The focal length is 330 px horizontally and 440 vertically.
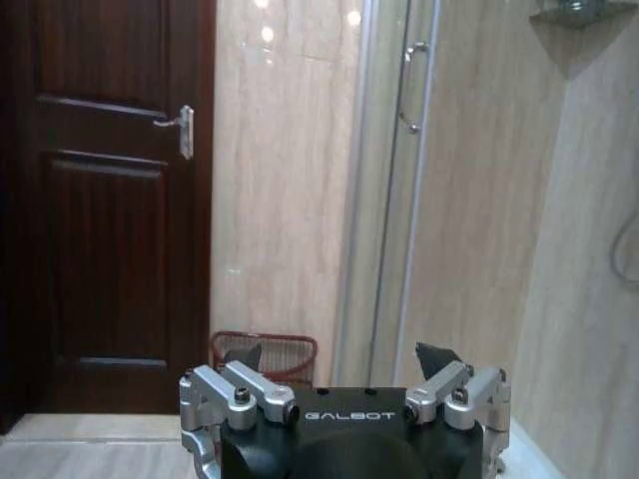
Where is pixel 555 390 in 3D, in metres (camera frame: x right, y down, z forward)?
(0.897, 0.431, 1.256)

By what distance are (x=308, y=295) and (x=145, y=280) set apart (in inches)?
25.71

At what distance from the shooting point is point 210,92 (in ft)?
3.636

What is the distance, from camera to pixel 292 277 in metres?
1.266

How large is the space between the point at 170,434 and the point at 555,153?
1.815m

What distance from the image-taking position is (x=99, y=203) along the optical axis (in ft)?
4.019

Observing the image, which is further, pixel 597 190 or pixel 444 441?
pixel 597 190

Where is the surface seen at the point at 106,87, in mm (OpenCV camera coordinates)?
(-782, -419, 1166)

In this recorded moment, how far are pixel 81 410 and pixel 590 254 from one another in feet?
6.652

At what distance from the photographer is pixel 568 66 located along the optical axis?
130.2 cm

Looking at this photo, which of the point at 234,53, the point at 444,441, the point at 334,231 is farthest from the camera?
the point at 334,231

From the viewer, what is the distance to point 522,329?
1.425 meters

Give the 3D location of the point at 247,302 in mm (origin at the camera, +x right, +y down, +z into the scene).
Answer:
(-296, 174, 1257)

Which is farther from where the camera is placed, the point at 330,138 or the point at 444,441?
the point at 330,138

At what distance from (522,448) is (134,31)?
194.2cm

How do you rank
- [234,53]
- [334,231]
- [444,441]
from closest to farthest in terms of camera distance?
[444,441], [234,53], [334,231]

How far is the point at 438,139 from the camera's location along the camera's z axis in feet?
4.189

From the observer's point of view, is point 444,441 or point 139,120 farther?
point 139,120

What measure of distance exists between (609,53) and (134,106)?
1.704 metres

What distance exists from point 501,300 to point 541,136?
1.770ft

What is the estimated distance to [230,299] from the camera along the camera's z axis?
124.8cm

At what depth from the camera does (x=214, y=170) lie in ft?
3.834

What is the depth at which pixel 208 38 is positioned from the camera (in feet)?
3.560
